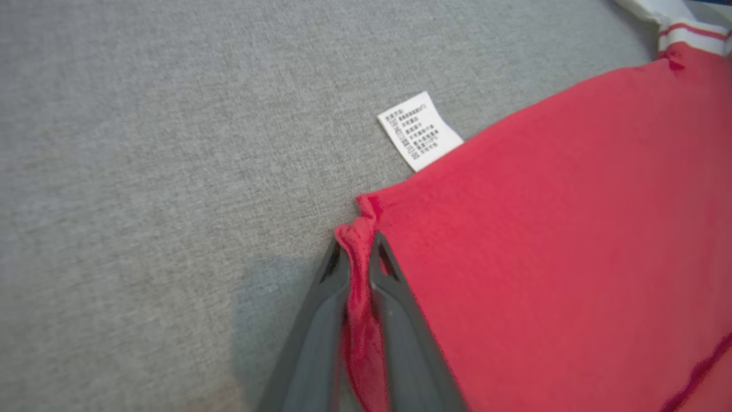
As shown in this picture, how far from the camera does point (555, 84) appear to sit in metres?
0.148

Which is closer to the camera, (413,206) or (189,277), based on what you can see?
(189,277)

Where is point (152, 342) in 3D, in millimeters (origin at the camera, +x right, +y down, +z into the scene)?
(-59, 40, 76)

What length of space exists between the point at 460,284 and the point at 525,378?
0.124 ft

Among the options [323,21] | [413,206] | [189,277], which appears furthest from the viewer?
[323,21]

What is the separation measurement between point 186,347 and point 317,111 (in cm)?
8.7

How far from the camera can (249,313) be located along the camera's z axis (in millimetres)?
84

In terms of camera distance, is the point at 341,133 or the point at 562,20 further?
the point at 562,20

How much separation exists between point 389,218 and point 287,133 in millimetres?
48

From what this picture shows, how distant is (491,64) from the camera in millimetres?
140

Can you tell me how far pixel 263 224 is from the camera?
9.2cm

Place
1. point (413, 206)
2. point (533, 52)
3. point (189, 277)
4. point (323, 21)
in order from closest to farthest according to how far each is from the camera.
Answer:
point (189, 277) < point (413, 206) < point (323, 21) < point (533, 52)

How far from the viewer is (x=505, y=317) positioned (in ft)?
0.321

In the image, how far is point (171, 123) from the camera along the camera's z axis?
0.095 meters

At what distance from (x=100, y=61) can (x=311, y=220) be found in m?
0.094

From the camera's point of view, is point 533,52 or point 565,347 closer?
point 565,347

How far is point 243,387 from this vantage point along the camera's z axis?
79 millimetres

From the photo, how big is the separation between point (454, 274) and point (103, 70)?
0.142 meters

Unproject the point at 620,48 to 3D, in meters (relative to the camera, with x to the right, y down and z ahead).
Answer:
(0.168, -0.098, 0.179)

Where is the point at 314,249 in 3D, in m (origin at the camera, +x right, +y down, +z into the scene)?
(-0.017, 0.017, 0.094)

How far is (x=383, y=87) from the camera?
119mm

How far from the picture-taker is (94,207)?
8.2 centimetres

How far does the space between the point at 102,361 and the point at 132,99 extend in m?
0.081
